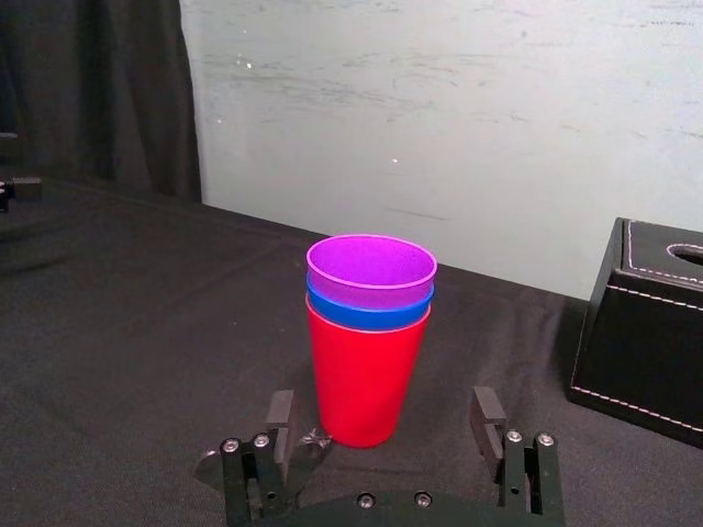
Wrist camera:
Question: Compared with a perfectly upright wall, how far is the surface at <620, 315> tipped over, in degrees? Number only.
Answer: 2

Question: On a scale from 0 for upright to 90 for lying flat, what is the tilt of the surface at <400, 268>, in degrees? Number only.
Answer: 1

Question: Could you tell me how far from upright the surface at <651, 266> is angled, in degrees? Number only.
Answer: 89

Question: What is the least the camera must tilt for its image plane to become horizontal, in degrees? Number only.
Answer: 66

